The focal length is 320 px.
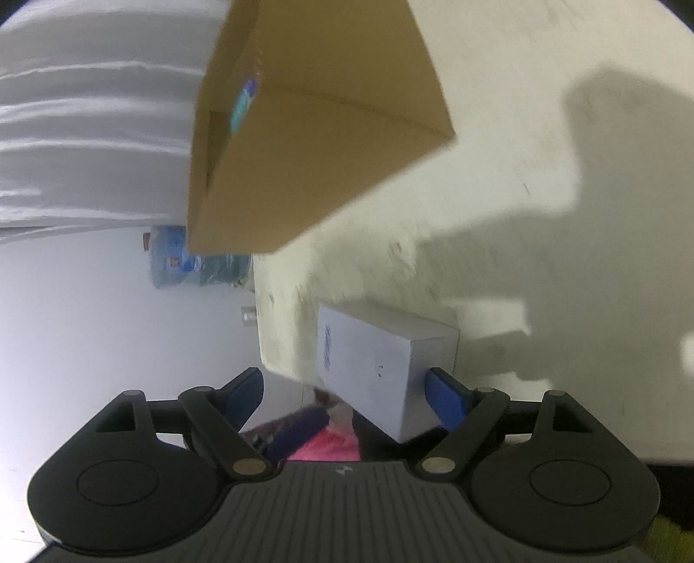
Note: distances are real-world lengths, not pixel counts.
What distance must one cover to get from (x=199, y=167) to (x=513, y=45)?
357 millimetres

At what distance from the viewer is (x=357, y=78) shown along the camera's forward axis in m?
0.12

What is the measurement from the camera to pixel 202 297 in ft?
3.94

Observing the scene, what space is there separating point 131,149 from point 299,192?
54.3cm

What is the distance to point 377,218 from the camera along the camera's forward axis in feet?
0.69

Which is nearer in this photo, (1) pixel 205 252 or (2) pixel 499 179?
(2) pixel 499 179

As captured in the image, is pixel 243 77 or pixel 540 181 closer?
pixel 540 181

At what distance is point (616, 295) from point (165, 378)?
4.273 feet

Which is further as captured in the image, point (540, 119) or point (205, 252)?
point (205, 252)

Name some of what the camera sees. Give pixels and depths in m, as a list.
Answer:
- white box [374, 369]: 0.147 m

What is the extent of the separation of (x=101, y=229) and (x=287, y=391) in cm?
103.0

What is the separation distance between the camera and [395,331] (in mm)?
137

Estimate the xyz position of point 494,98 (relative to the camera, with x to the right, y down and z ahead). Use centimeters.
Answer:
(7.4, -9.2, 12.3)

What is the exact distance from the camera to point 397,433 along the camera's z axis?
0.14 metres

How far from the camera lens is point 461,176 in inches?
5.85

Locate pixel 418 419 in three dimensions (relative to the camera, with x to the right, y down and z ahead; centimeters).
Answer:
(3.7, 6.3, 14.2)

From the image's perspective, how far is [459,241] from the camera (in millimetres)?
155

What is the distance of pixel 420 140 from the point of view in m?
0.15
